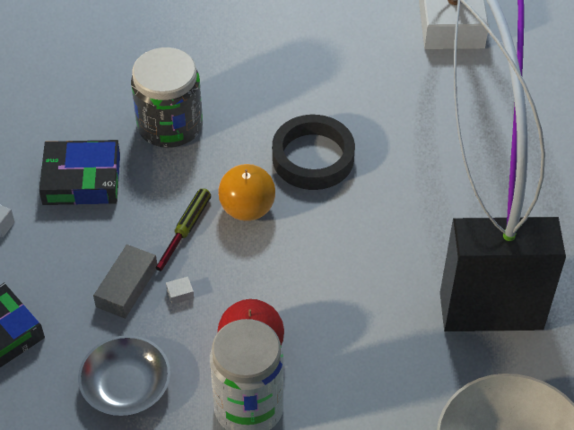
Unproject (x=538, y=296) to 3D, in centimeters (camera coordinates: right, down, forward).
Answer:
(27.0, 8.7, 135.9)

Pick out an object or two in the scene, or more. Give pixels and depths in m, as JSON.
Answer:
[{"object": "jar", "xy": [247, 375], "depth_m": 1.238}, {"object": "box", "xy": [80, 172], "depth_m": 1.516}]

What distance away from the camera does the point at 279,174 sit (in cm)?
154.8

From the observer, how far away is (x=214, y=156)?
5.151 feet

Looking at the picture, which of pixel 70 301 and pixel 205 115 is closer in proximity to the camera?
pixel 70 301

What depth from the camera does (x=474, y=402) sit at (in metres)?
1.339

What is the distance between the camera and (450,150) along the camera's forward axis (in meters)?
1.577

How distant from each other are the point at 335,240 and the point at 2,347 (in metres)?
0.402

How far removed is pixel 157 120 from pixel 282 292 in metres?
0.267

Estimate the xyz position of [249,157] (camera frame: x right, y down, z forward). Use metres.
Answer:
(-0.046, -0.072, 1.569)

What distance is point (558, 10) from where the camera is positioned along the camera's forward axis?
1.729 m

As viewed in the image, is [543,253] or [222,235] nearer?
[543,253]

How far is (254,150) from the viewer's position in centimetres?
157.6

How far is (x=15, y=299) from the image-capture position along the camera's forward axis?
1.406 meters

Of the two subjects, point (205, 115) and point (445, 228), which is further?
point (205, 115)

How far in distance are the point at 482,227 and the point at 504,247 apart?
0.032 m

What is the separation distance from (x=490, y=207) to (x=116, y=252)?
17.70 inches

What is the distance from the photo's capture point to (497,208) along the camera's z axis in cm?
152.1
